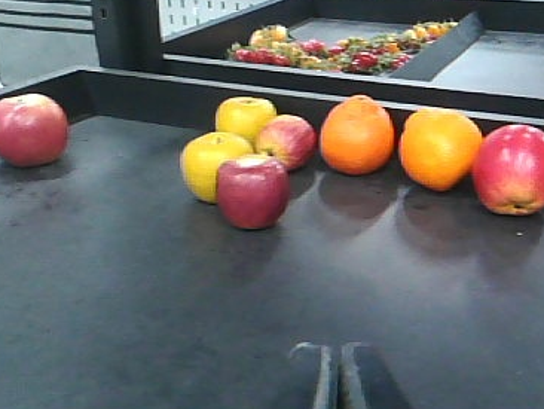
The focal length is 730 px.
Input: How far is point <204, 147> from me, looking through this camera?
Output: The camera sees point <204, 147> at a depth of 84.0 cm.
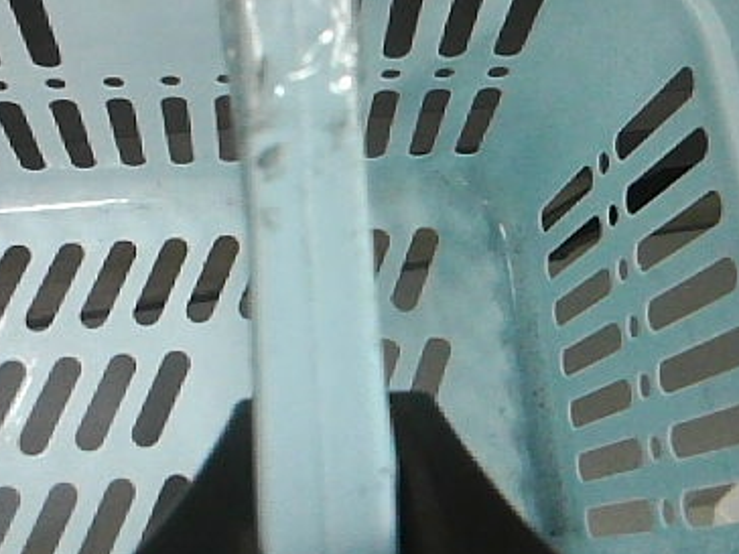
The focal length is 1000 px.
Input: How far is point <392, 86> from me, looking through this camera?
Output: The camera sees point <392, 86> at a depth of 31.0 cm.
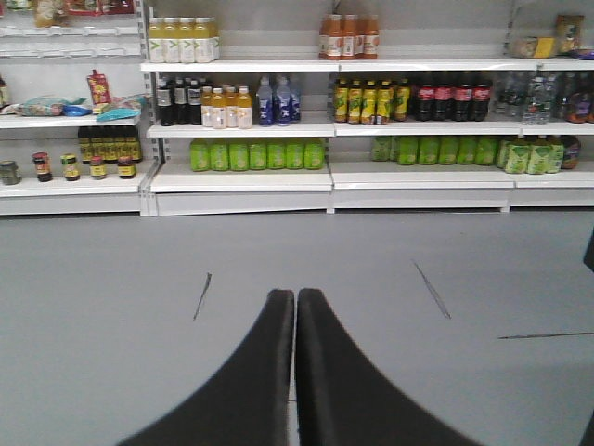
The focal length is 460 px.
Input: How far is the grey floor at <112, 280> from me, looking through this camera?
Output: The camera sees the grey floor at <112, 280> at a depth of 181.9 cm.
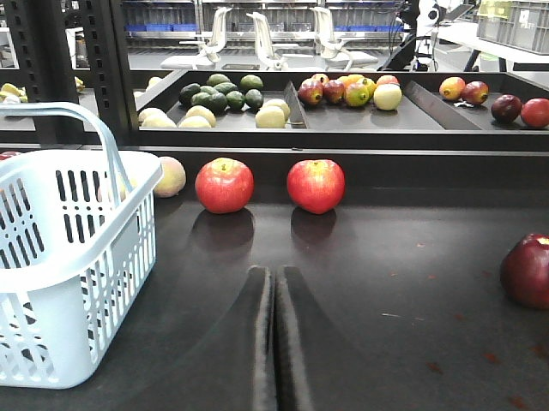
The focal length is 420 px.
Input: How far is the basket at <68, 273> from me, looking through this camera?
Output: The camera sees the basket at <68, 273> at a depth of 33.3 cm.
